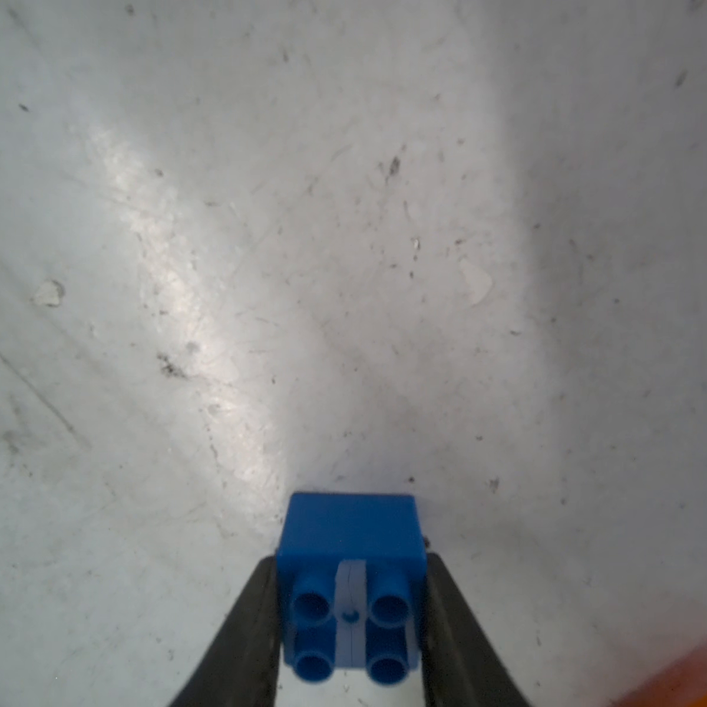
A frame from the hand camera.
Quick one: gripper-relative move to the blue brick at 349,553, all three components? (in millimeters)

left by 1 mm, then up by 15 mm, then back by 5 mm

